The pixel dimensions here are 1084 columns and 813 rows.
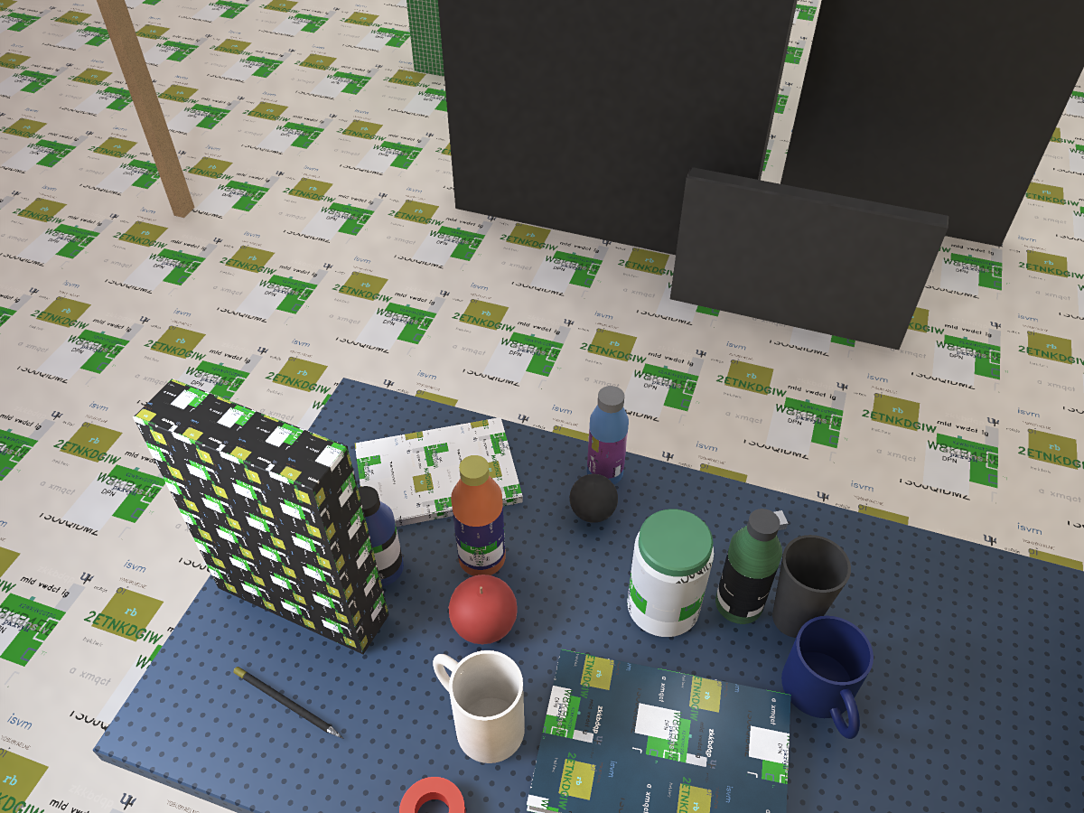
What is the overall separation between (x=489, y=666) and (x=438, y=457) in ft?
1.056

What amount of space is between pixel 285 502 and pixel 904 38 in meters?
1.970

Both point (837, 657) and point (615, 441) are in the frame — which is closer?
point (837, 657)

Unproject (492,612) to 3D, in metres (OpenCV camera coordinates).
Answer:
(-0.050, 0.210, 0.948)

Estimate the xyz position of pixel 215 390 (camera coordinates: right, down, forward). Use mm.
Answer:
(-746, -36, 2118)

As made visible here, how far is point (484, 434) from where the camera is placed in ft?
3.833

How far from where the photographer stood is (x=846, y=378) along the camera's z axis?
7.025 ft

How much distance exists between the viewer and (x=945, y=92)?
2222 millimetres

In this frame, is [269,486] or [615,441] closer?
[269,486]

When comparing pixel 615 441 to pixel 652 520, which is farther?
pixel 615 441

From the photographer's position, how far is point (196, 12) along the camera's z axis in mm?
3372

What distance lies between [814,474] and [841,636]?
3.452 feet

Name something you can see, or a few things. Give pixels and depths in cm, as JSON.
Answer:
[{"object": "cup", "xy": [814, 572], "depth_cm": 98.2}, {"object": "jar", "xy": [669, 572], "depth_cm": 90.2}]

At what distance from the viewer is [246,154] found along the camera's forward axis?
2.756 meters

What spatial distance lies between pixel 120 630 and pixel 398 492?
2.995 feet

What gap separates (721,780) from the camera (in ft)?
2.884

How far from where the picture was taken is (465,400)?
2.097 metres

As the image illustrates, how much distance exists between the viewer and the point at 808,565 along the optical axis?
97.9 centimetres
